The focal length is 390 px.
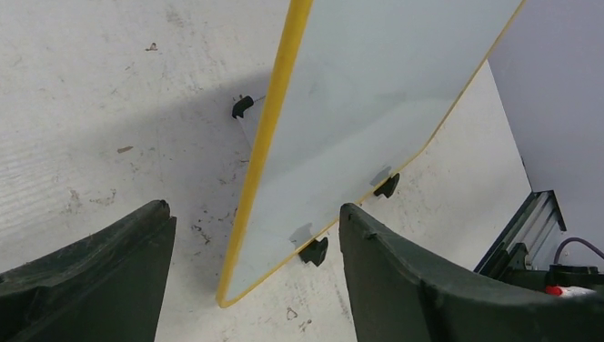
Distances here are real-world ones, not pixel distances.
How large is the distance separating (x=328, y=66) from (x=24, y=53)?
0.224 m

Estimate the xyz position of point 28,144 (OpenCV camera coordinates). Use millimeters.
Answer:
(-186, -18, 251)

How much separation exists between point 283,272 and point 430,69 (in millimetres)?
221

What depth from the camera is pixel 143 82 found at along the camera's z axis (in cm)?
31.2

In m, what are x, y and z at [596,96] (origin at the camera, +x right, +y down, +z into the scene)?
(0.534, -0.136, 0.759)

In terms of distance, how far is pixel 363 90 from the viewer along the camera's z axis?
0.225 metres

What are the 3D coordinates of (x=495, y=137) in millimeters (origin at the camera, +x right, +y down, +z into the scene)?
(349, -61, 744)

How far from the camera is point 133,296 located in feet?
0.335

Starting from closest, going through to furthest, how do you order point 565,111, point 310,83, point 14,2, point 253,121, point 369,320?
point 369,320, point 310,83, point 14,2, point 253,121, point 565,111

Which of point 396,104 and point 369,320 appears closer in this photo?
point 369,320

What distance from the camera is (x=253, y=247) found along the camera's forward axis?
262 mm

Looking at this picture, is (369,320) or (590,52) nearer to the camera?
(369,320)

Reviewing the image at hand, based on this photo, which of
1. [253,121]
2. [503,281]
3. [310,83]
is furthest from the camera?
[503,281]

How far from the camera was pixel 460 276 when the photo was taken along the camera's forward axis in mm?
82

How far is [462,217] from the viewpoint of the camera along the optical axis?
620 millimetres

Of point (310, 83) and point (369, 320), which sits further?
point (310, 83)

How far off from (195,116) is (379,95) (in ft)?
0.549

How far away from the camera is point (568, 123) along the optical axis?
80.1cm

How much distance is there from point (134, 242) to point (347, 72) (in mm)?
131

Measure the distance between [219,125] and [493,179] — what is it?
541 millimetres

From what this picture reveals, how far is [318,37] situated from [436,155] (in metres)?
0.485

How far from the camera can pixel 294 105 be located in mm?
173

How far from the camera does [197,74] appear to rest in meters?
0.348
